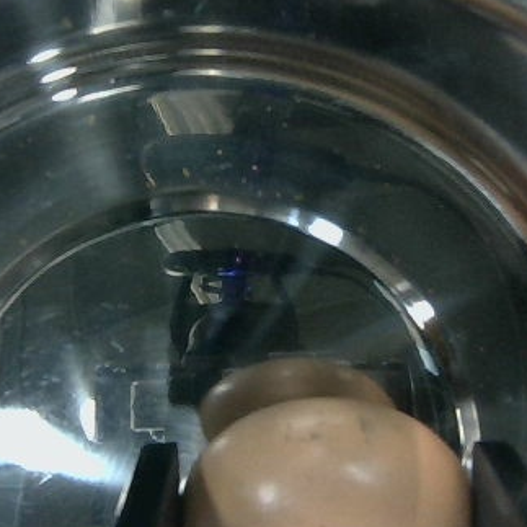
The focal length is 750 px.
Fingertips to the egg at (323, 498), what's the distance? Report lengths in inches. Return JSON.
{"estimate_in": 1.1}
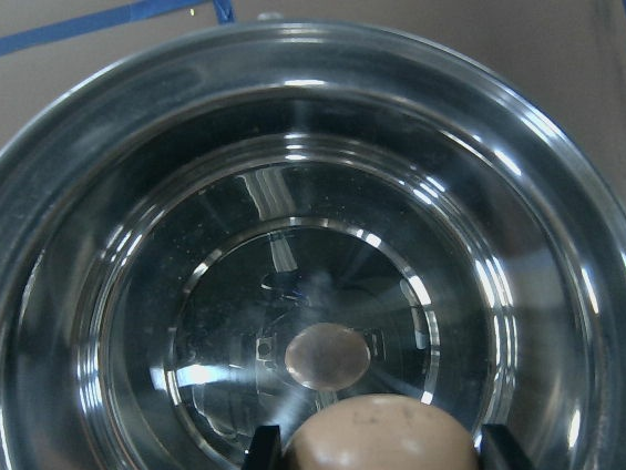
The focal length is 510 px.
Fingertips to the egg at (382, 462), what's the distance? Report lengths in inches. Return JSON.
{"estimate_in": 1.0}
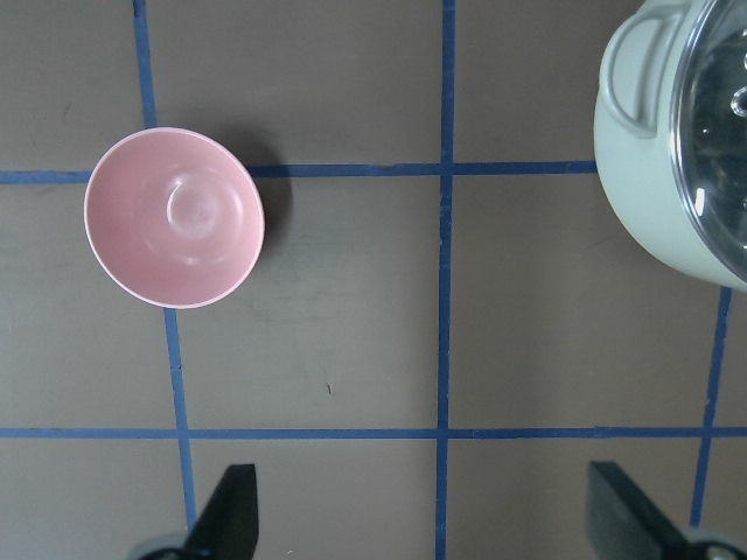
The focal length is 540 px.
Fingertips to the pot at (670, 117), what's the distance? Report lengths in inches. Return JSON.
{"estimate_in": 10.2}
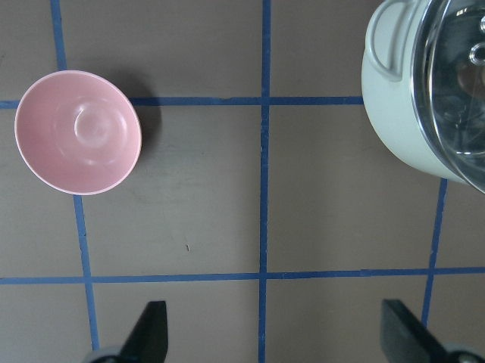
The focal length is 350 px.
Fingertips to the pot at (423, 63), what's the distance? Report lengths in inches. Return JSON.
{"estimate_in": 10.1}
